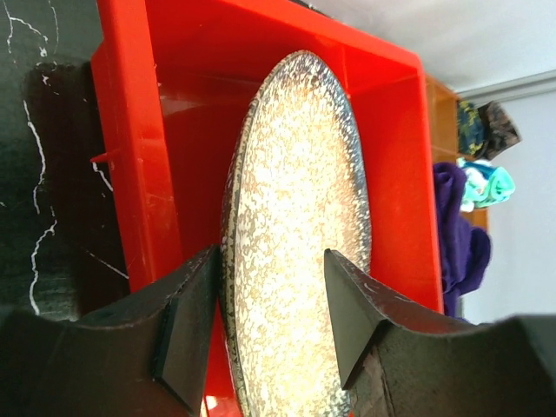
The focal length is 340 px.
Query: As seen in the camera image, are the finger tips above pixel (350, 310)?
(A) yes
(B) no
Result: (A) yes
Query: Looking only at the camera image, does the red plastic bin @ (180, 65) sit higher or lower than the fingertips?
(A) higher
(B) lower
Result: (A) higher
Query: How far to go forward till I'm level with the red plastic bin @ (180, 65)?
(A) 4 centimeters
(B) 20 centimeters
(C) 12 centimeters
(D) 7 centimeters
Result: (C) 12 centimeters
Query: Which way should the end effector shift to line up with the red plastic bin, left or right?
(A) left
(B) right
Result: (A) left
